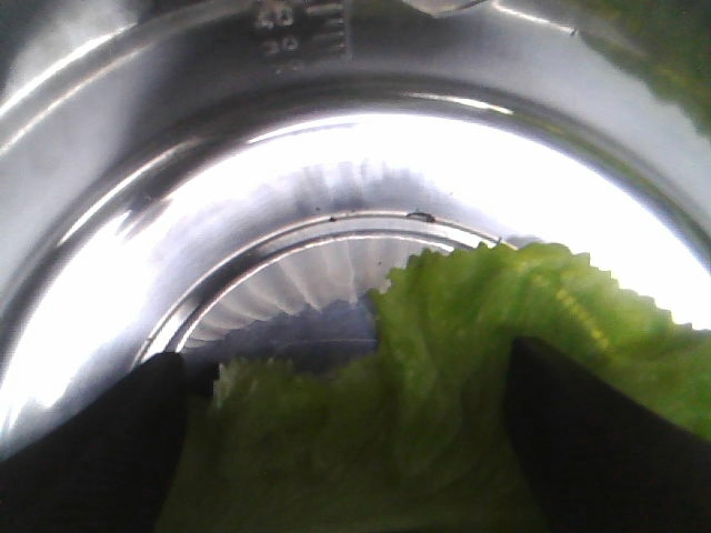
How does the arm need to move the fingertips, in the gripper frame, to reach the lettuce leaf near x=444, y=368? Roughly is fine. right by 2 centimetres, up by 1 centimetre, back by 1 centimetre
